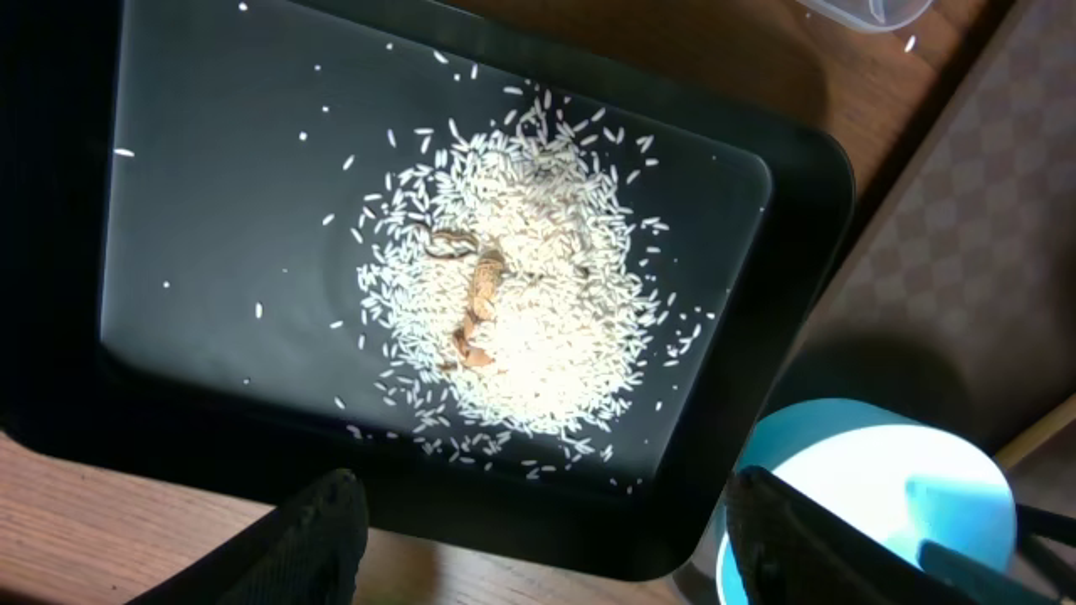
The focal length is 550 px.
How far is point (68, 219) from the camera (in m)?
0.199
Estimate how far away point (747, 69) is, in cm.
20.5
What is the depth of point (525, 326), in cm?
22.4
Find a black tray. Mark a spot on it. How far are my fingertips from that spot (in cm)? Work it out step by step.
Where the fingertips would meet: at (536, 496), depth: about 9.5 cm
Black tray: at (140, 405), depth: about 22.9 cm
Forward = object depth - fingertip depth = 22.9 - 9.5 = 13.4 cm
Right of the fingertips: about -16.9 cm
Down from the fingertips: about 1.0 cm
Distance = sqrt(forward^2 + right^2 + down^2) = sqrt(13.4^2 + (-16.9)^2 + 1.0^2) = 21.6 cm
